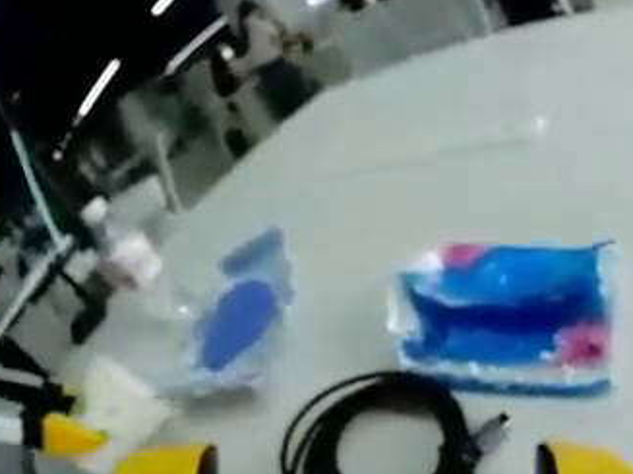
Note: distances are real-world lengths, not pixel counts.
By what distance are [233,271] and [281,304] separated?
12.5 cm

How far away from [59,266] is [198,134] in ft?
14.59

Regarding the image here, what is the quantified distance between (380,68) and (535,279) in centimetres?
104.8

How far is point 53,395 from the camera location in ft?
0.94

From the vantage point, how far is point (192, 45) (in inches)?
169.13

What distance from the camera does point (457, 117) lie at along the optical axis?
1.696 feet

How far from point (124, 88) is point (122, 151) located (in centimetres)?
78.1

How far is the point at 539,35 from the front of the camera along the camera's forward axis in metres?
0.66

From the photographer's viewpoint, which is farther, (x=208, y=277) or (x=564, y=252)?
(x=208, y=277)

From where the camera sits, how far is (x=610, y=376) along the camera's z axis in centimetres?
15.4

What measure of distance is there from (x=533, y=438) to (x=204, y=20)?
4.92 metres

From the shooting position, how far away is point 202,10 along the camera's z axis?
159.18 inches

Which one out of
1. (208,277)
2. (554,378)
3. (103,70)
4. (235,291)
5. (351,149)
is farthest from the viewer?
(103,70)

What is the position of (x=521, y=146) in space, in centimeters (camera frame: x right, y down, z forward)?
(20.6, -9.6, 37.4)

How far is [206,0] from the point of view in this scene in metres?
3.97

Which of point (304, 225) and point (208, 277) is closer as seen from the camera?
point (304, 225)

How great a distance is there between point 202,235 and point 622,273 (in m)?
0.64

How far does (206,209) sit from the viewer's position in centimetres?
84.3

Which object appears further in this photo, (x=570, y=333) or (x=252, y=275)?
(x=252, y=275)

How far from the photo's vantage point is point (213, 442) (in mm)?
280

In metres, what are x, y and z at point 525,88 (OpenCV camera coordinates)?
(0.280, -0.211, 0.485)

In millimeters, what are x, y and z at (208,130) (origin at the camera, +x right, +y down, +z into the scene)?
(-1357, -1318, 4858)

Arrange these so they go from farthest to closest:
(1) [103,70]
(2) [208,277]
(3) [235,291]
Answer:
(1) [103,70] → (2) [208,277] → (3) [235,291]
